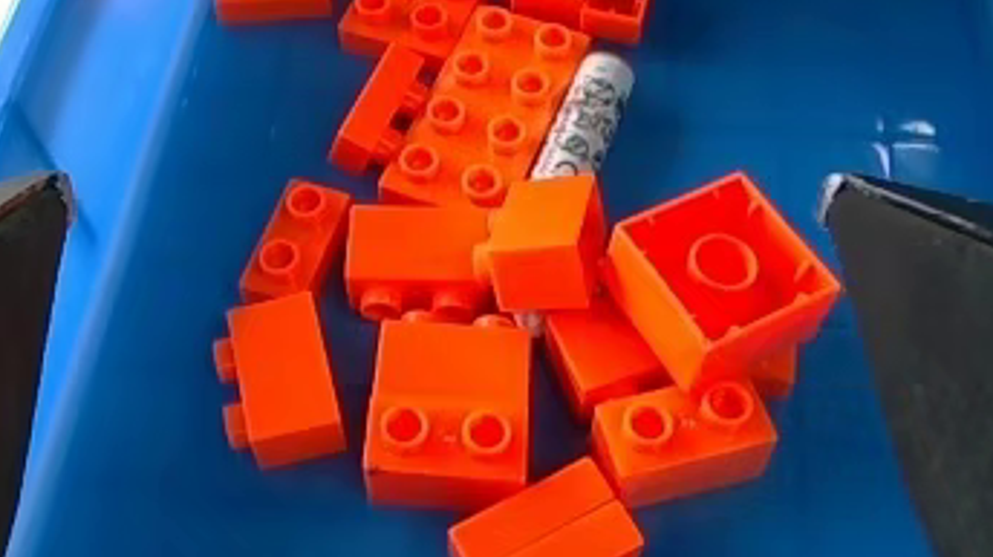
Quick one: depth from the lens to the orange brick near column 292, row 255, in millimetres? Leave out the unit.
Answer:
240
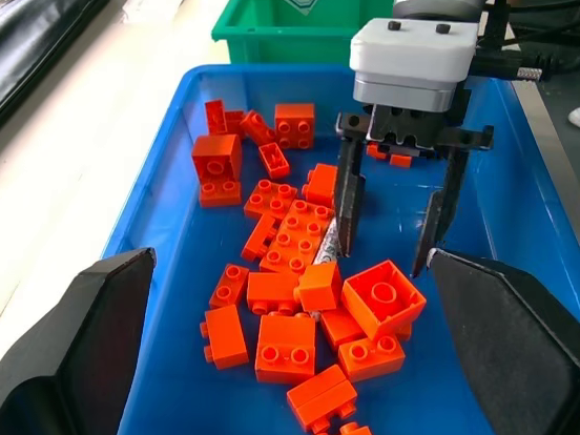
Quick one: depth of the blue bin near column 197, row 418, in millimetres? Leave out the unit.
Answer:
207
